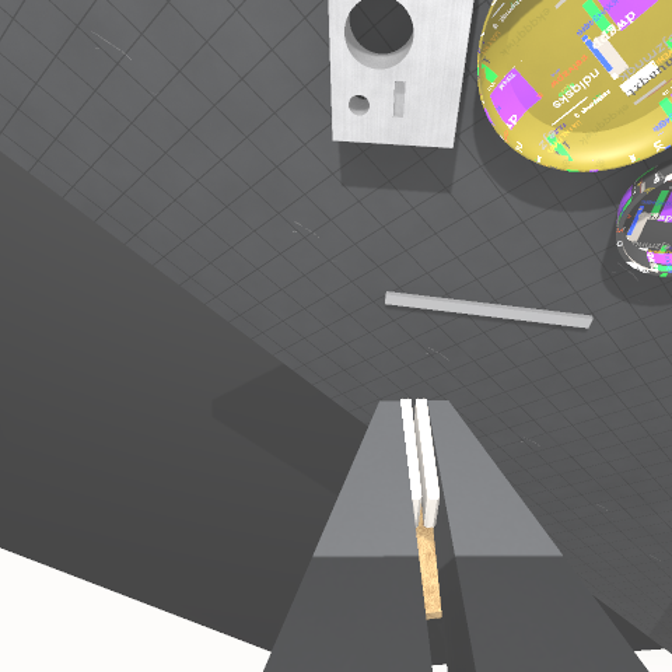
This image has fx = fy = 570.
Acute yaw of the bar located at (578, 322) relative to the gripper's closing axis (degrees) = 4°
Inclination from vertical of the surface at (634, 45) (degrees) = 90°
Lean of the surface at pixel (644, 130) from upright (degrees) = 58°
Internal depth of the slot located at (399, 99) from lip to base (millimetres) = 4 mm
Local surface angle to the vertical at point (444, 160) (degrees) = 90°
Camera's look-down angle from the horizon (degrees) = 41°
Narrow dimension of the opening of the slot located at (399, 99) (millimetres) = 6 mm
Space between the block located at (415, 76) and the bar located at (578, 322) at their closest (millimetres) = 152 mm
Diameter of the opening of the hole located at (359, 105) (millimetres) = 13 mm
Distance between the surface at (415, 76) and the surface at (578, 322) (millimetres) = 265 mm
